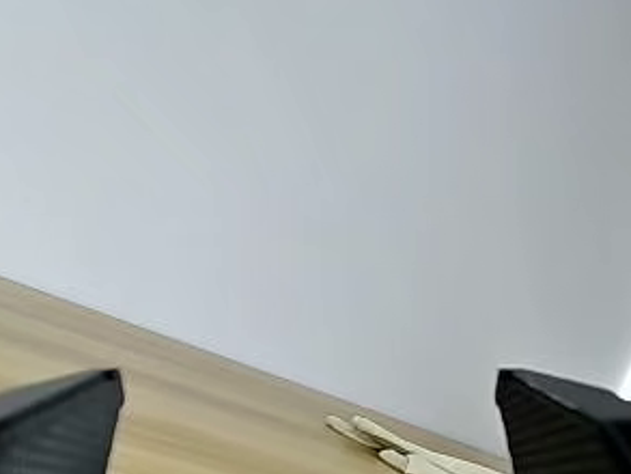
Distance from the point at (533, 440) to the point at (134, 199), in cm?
58.7 centimeters
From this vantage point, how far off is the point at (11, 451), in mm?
62 millimeters
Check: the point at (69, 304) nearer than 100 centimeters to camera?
Yes
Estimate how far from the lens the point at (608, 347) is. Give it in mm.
900 millimeters
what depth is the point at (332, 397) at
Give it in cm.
75.4 centimeters
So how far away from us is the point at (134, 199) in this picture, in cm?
63.4 centimeters
